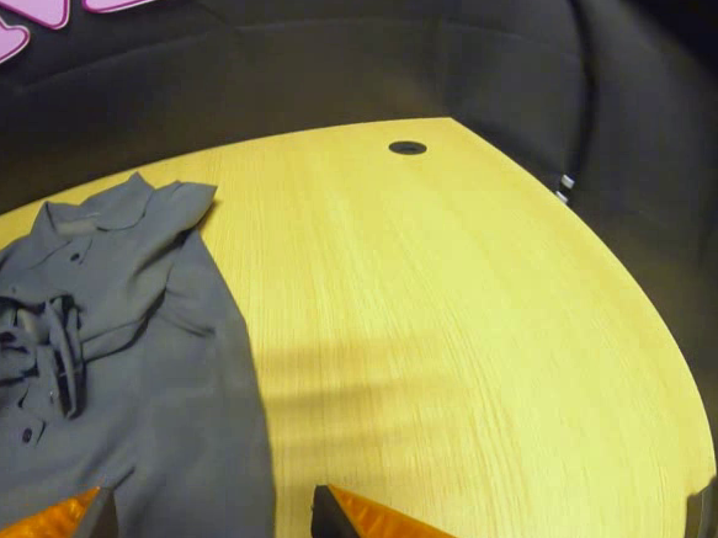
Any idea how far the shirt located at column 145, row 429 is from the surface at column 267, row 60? About 0.576 m.
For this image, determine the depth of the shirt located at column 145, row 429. About 0.215 m.
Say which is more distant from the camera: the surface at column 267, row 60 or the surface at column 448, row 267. The surface at column 267, row 60.
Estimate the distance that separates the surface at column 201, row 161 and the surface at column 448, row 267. About 0.457 m.
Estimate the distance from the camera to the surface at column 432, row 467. About 0.214 m.
